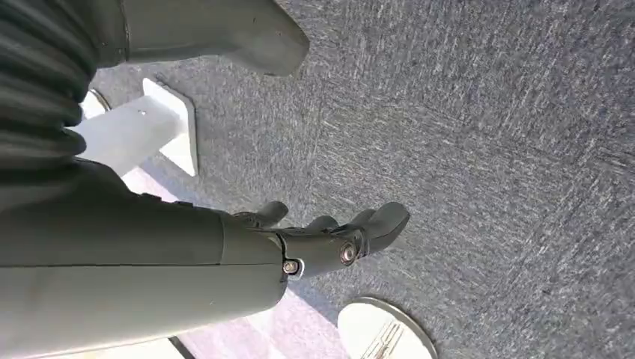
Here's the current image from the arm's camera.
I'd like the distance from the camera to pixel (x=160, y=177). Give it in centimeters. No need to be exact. Approximately 137 cm.
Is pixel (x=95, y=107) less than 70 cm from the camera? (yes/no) no
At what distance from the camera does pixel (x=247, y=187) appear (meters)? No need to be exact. It's 1.01 m away.
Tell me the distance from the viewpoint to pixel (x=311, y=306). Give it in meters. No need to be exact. Somewhere near 1.04 m.
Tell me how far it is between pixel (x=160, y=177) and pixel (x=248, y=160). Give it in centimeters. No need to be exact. Estimated: 62 cm.
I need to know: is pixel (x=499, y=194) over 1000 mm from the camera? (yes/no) no
